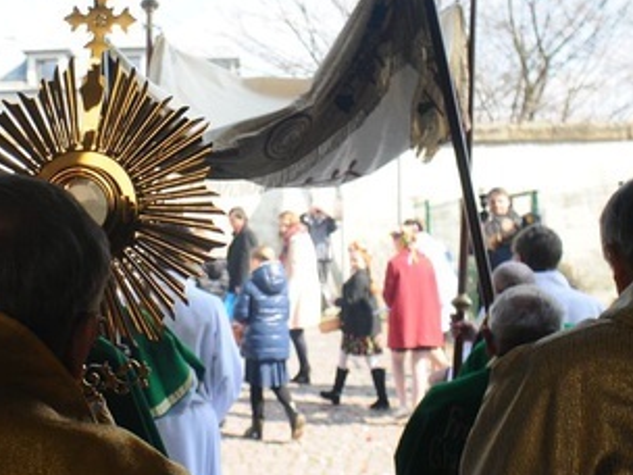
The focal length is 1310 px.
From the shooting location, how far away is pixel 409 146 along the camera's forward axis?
6.54m

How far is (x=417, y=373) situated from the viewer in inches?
421

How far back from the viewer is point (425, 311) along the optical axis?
1048 centimetres

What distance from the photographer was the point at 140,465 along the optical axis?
1.48 meters

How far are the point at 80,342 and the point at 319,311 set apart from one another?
10630 mm

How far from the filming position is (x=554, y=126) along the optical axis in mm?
15234

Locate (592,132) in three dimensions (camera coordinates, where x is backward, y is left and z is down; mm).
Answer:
(-15047, -3050, -1179)

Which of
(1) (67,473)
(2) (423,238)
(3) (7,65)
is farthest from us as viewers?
(3) (7,65)

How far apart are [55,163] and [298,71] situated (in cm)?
2178

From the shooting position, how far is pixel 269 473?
8.59 metres

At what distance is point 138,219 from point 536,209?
38.0 ft

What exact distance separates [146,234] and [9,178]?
1706 mm

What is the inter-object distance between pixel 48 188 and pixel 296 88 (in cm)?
612

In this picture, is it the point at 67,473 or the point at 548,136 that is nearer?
the point at 67,473

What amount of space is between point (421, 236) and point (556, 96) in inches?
592

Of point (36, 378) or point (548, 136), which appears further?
point (548, 136)

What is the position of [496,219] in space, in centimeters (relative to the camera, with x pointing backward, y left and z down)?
(-965, -128, -13)

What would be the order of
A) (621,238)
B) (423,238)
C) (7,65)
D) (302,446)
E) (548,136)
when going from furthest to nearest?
(7,65) > (548,136) > (423,238) > (302,446) > (621,238)

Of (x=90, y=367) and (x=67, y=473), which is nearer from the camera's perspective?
(x=67, y=473)

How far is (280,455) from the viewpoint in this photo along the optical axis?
9238 millimetres

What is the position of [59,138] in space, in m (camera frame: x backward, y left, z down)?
(-3.34, 0.67, -0.26)

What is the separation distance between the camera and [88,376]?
3.16 meters

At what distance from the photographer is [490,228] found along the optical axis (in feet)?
31.7
